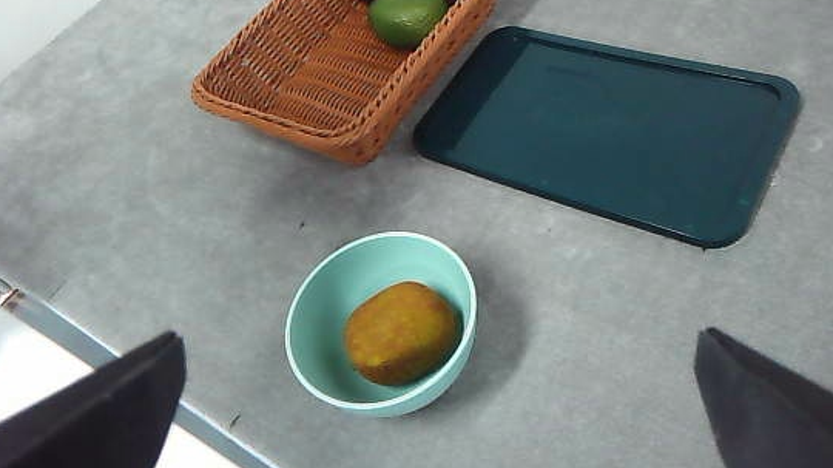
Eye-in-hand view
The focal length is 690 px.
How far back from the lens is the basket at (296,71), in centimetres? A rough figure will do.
67 centimetres, roughly.

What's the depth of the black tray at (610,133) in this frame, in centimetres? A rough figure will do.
Roughly 54 centimetres.

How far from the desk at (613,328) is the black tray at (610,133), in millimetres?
My estimate is 163 millimetres.

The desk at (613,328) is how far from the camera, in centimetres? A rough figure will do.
About 44 centimetres.

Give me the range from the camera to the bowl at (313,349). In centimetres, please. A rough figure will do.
Somewhere near 44 centimetres.

